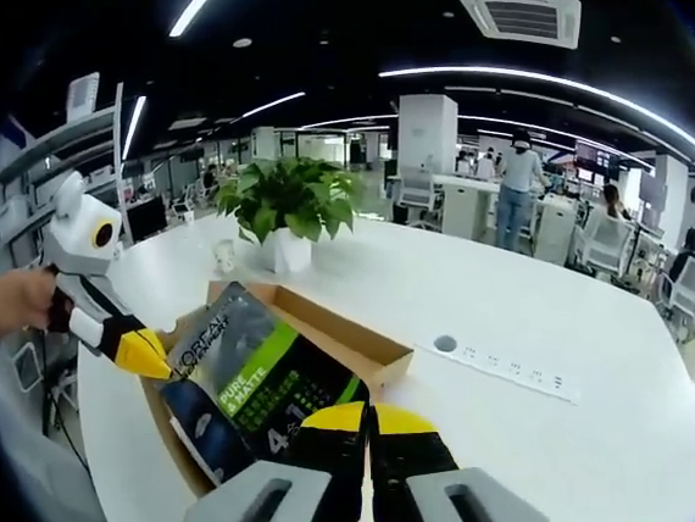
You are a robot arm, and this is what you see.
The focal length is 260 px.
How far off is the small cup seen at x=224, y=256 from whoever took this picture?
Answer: approx. 69.0 centimetres
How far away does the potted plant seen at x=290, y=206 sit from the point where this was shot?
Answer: approx. 57.6 centimetres
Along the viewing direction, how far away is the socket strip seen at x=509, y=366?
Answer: approx. 32.9 centimetres
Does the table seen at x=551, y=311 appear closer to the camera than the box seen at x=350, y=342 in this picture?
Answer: no
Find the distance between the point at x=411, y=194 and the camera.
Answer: approx. 319.2 centimetres
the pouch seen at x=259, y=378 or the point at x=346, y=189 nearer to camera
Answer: the pouch seen at x=259, y=378
